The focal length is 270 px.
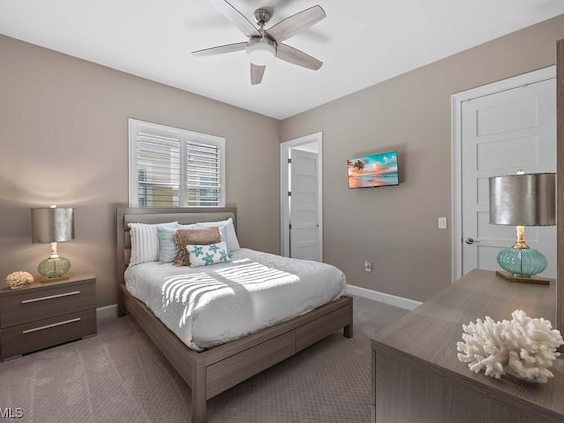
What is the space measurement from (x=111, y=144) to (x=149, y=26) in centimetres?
139

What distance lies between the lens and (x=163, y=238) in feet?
10.0

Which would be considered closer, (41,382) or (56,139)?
(41,382)

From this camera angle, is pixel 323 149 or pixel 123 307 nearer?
pixel 123 307

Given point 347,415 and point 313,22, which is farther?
point 313,22

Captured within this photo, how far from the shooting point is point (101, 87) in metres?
3.08

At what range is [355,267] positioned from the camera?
3.93 meters

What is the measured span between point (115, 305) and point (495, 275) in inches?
145

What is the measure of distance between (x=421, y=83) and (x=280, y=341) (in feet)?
10.5

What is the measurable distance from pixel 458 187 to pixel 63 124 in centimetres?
427

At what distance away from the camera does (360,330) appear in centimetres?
283

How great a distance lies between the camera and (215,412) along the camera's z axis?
5.59 ft

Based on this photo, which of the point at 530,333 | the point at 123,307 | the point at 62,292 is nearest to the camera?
the point at 530,333

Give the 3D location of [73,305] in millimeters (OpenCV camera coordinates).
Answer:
(-1932, 869, 2464)

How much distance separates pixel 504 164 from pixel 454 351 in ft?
8.26

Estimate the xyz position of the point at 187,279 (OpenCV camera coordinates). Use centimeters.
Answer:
(-77, 55, 220)

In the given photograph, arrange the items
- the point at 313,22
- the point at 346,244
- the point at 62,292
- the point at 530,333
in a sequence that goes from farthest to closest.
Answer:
the point at 346,244, the point at 62,292, the point at 313,22, the point at 530,333

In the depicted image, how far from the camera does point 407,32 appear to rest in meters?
2.59

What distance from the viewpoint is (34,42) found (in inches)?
104

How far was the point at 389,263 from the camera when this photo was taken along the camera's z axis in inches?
140

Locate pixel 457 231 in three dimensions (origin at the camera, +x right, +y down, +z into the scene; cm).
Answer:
(188, 21, 300)

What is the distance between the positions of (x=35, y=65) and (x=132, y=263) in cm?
223

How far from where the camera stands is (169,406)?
5.71ft
